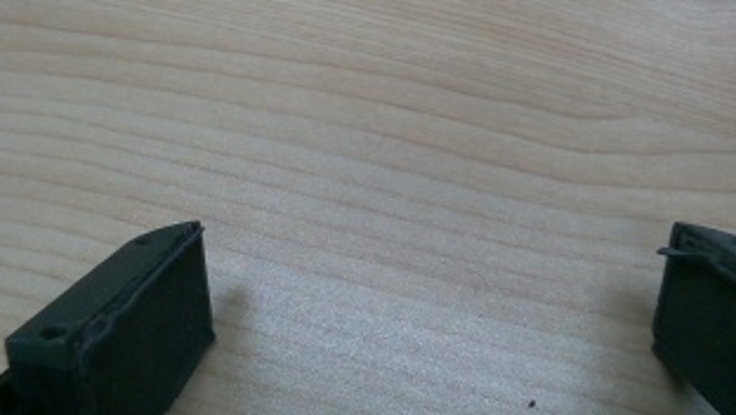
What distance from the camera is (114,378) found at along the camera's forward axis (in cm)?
6.1

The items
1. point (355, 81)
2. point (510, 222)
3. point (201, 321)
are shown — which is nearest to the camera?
point (201, 321)

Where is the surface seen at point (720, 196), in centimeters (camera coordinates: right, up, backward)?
(7.8, 0.2, -11.0)

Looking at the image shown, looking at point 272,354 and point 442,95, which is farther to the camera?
point 442,95

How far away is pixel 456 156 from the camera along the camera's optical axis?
0.384 feet

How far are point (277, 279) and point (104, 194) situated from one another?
0.148 feet

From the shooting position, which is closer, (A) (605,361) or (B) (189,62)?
(A) (605,361)

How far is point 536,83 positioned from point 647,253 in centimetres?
4.9

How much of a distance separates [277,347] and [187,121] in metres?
0.060

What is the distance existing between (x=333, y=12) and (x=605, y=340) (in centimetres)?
10.6

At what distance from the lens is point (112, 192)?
116 millimetres

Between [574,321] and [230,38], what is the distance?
10.9 centimetres

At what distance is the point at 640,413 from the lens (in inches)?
3.53

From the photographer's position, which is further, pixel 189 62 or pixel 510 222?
pixel 189 62

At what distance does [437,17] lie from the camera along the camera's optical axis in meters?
0.139

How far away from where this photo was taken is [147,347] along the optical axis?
2.68 inches

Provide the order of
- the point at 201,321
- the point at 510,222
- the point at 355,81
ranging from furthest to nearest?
the point at 355,81 > the point at 510,222 > the point at 201,321

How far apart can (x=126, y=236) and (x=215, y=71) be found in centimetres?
4.8

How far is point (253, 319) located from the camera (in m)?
0.101

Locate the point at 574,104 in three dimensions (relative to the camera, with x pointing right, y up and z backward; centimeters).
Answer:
(5.0, 2.5, -12.3)

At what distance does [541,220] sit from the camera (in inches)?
4.28

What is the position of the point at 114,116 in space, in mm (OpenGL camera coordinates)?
(-61, 22, -126)

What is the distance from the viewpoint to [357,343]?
0.098 meters
